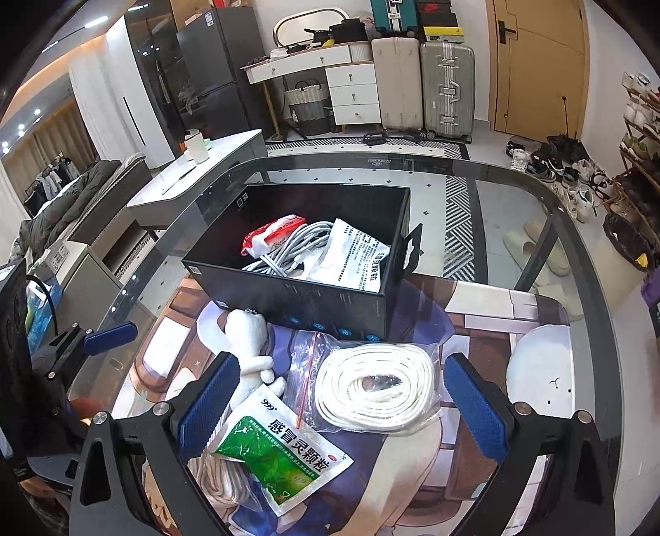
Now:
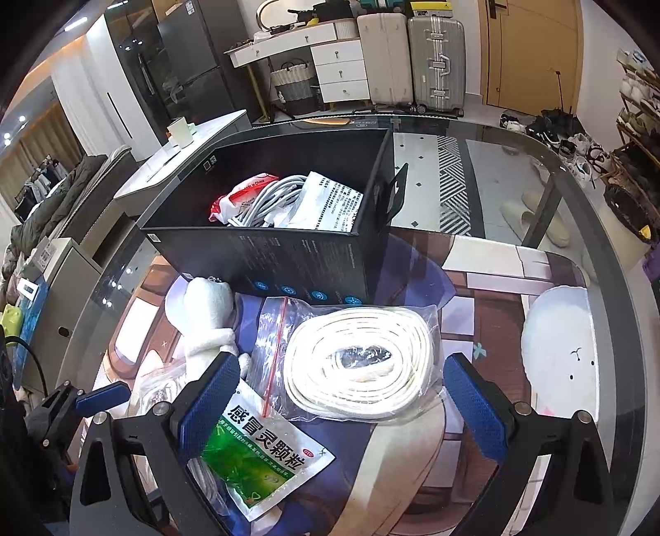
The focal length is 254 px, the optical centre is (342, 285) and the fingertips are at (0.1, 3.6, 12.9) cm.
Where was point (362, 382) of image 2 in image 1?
[379, 402]
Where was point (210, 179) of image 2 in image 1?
[242, 215]
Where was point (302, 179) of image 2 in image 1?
[329, 226]
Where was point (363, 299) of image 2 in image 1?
[381, 337]
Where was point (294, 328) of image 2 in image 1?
[324, 358]
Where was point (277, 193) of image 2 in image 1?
[307, 237]
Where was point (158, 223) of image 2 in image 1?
[198, 255]
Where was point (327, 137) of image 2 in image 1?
[352, 189]
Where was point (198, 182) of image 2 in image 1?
[231, 218]
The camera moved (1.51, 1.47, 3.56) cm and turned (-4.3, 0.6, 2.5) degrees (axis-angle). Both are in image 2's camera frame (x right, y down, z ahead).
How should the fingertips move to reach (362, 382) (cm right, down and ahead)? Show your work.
Same point in image 1: (379, 402)
Lens distortion: too large to triangulate
Depth ≈ 12.2 cm
Right of the camera ≈ 1.0 cm
Down from the camera ≈ 4.9 cm
Offset = (right, down, depth) - fingertips = (1.0, 4.9, 12.2) - (0.1, 3.6, 12.9) = (0.9, 1.3, -0.7) cm
If I closed now, would that point be between the fingertips? maybe
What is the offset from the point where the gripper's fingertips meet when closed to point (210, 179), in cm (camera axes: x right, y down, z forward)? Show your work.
Same point in image 1: (242, 215)
Lens distortion: too large to triangulate
Depth ≈ 20.8 cm
Right of the camera ≈ -12.8 cm
Down from the camera ≈ -10.3 cm
Offset = (right, down, depth) - fingertips = (-12.8, -10.3, 20.8) - (0.1, 3.6, 12.9) = (-12.9, -13.9, 7.9) cm
If I closed now, would that point be between the fingertips? no
